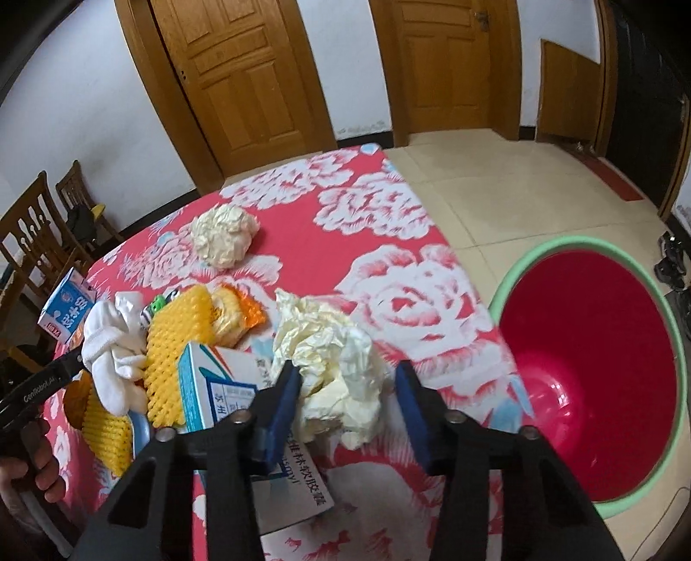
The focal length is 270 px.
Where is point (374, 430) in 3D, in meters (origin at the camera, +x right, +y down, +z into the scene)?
(0.012, 0.056, 0.104)

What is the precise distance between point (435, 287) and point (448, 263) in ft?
0.073

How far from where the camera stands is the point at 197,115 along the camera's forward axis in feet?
4.201

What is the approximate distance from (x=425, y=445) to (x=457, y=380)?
0.203ft

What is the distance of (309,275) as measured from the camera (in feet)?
0.610

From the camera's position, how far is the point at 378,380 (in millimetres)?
107

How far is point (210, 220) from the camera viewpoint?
0.602 ft

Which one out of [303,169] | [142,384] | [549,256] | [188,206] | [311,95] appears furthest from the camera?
[311,95]

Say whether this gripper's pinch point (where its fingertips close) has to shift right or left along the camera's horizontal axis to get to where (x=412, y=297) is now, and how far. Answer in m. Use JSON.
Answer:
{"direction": "right", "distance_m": 0.039}

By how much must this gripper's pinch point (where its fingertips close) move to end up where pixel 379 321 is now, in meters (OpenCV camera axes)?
(0.018, -0.024, 0.023)

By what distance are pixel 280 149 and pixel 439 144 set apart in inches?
42.17

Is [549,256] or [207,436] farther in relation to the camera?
[549,256]

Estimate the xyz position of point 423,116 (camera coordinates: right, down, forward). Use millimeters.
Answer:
(539, -1281, 1467)

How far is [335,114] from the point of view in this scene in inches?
49.81

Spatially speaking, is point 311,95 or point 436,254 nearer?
point 436,254

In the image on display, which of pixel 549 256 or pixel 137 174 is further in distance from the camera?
pixel 137 174

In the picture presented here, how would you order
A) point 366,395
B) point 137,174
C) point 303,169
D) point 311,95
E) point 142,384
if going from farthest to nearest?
point 137,174 → point 311,95 → point 303,169 → point 142,384 → point 366,395

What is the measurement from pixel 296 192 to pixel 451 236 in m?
0.825

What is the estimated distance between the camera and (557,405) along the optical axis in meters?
0.287

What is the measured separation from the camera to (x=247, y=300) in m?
0.167

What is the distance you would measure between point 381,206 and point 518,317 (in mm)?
184

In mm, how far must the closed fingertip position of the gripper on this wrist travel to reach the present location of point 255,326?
76

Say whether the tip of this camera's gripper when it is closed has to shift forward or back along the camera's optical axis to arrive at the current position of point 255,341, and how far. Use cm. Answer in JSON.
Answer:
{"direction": "forward", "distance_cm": 3.2}

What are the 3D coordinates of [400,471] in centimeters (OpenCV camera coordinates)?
(2.5, 7.9, 10.2)

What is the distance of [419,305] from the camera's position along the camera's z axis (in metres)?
0.153

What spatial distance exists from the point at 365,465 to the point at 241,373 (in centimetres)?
7.4

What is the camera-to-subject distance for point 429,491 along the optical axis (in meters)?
0.093
